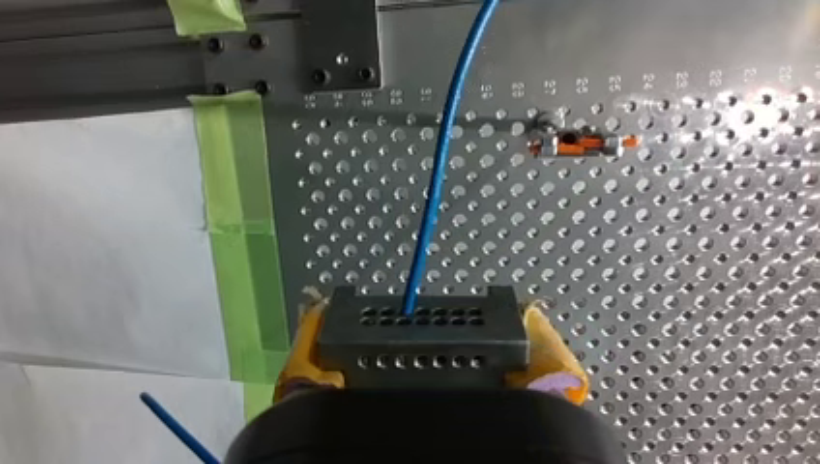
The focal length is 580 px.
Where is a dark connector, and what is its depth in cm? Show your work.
Location: (422, 327)
Edge pixels: (318, 337), (525, 337)
Size in the image = 525 - 318 = 207 px
Physical size: about 4.1 cm
Distance = focal length * physical size / size in the image = 580 * 4.1 / 207 = 11.5 cm
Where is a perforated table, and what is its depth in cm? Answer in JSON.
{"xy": [677, 290], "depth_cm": 39.4}
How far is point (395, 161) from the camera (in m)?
0.398
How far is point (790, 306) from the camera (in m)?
0.388
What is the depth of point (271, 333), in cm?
44.2
